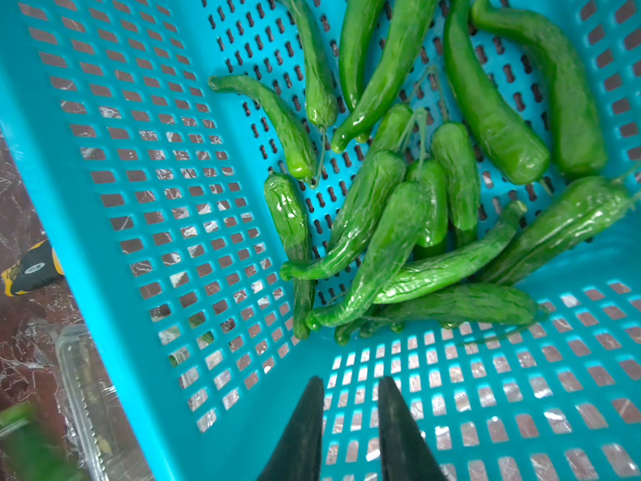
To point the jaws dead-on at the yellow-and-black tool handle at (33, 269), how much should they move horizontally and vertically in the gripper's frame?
Aligning the claw with the yellow-and-black tool handle at (33, 269) in the gripper's own frame takes 30.8 centimetres to the left and 5.5 centimetres down.

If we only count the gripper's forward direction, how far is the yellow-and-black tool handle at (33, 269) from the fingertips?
15.5 centimetres ahead.

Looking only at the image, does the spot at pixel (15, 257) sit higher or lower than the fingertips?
The spot at pixel (15, 257) is higher in the image.

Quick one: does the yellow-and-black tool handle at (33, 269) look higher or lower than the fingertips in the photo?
In the photo, the yellow-and-black tool handle at (33, 269) appears higher than the fingertips.

